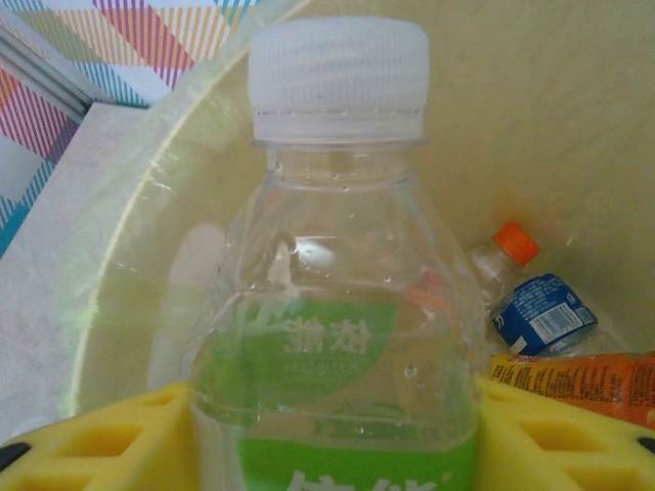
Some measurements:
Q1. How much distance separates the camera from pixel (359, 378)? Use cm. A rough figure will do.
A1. 7 centimeters

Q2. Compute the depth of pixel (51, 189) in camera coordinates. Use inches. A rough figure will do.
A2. 25 inches

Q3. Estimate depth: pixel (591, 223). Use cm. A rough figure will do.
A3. 24 centimeters

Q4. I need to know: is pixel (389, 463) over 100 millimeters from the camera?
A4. no

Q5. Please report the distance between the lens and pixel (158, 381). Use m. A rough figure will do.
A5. 0.14 meters

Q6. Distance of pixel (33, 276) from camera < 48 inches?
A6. yes

